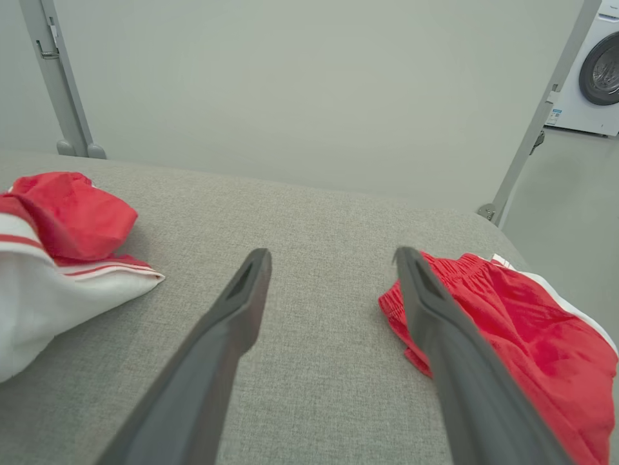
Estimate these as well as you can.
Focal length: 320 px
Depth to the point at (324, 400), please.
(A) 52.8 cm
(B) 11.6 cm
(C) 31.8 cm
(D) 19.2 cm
(D)
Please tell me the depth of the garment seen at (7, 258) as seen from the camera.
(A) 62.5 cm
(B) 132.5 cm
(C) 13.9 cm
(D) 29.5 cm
(C)
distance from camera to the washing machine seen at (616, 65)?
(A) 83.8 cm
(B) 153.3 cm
(B)
